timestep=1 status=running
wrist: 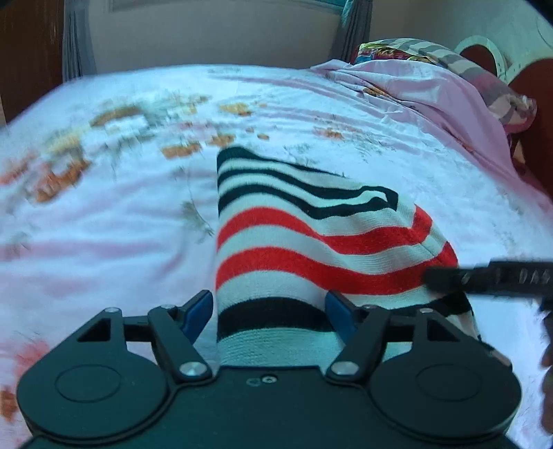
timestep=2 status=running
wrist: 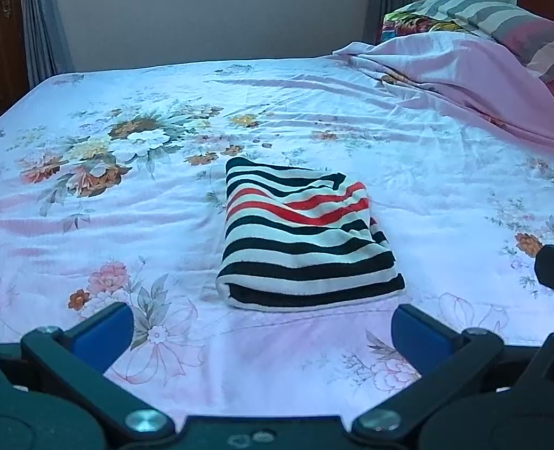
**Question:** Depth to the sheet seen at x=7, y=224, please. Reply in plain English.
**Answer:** In camera coordinates, the sheet seen at x=7, y=224 has a depth of 59.1 centimeters.

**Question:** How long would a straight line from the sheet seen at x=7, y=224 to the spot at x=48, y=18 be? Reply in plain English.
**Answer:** In the real scene, the sheet seen at x=7, y=224 and the spot at x=48, y=18 are separated by 173.2 centimeters, point to point.

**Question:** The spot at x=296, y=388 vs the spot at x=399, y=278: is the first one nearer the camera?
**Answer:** yes

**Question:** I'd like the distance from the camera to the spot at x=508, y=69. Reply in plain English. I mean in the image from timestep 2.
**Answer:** The camera sees the spot at x=508, y=69 at a depth of 87.6 centimeters.

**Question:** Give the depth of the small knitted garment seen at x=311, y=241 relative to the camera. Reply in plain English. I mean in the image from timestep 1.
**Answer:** Measured from the camera, the small knitted garment seen at x=311, y=241 is 18.2 centimeters away.

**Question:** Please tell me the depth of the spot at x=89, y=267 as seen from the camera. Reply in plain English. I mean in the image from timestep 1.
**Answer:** The spot at x=89, y=267 has a depth from the camera of 20.0 centimeters.

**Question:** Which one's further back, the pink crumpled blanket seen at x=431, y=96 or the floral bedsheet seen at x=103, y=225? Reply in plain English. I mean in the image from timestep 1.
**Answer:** Depth comparison of the pink crumpled blanket seen at x=431, y=96 and the floral bedsheet seen at x=103, y=225: the farther is the pink crumpled blanket.

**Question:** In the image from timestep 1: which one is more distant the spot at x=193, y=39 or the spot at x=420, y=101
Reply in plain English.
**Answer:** For the spot at x=193, y=39 versus the spot at x=420, y=101, the deeper object is the spot at x=193, y=39.

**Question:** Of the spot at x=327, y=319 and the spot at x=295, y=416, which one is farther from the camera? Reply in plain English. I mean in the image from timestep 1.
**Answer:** Of the spot at x=295, y=416 and the spot at x=327, y=319, the more distant from the viewpoint is the spot at x=327, y=319.

